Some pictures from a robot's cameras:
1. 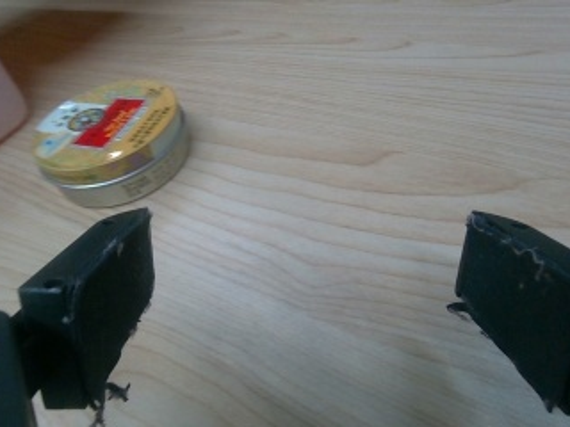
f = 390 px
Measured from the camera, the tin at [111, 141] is 6.5 in away.
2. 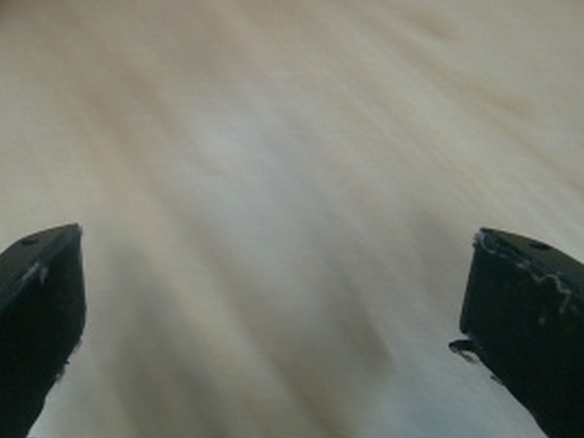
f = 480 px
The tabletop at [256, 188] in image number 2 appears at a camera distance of 5.3 in.
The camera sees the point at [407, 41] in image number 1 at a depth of 9.2 in.
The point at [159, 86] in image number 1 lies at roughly 7.4 in from the camera.
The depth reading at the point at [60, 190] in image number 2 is 4.8 in.
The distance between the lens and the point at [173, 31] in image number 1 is 11.4 in.
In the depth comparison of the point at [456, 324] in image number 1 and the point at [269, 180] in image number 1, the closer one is the point at [456, 324] in image number 1.
